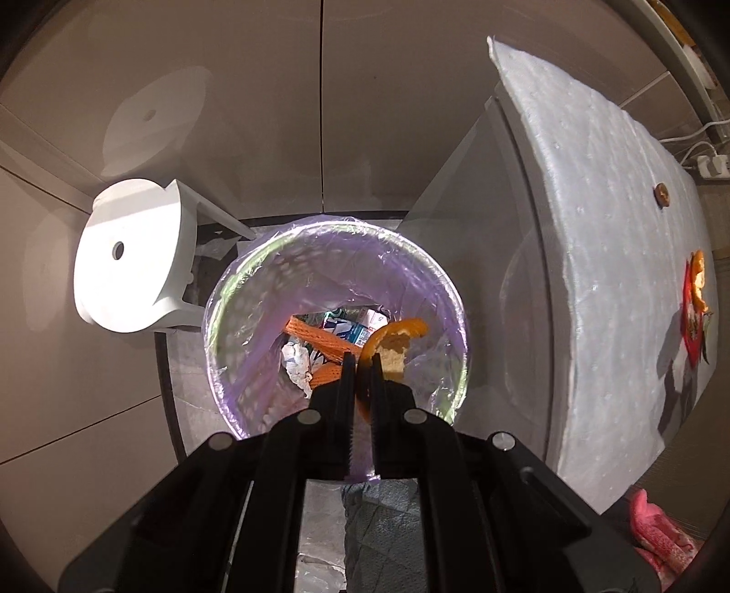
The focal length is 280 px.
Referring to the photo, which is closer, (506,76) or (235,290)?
(506,76)

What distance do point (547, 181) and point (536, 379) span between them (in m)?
0.135

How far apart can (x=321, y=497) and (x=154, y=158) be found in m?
1.022

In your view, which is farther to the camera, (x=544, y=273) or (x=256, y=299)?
(x=256, y=299)

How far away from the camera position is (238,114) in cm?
30.6

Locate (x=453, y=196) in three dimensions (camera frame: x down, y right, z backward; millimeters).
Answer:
(-124, 115, -319)

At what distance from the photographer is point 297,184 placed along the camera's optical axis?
56.1 cm

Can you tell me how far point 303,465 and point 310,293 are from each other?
0.294 meters

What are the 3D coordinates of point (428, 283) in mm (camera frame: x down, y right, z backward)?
(-14, 70, -283)

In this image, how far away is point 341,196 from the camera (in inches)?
25.33

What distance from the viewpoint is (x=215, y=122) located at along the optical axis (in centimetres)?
30.8

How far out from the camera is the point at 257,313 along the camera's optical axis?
0.907 ft

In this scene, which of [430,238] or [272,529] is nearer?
[272,529]

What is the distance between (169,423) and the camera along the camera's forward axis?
2.191 ft

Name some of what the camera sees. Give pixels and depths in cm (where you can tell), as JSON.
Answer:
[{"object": "trash bin", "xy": [237, 283], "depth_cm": 25.1}, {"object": "white plastic stool", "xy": [132, 263], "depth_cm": 35.1}, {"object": "power strip", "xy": [711, 164]}]

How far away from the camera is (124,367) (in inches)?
19.60

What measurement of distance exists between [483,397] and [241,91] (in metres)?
0.462

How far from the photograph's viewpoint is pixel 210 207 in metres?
0.514
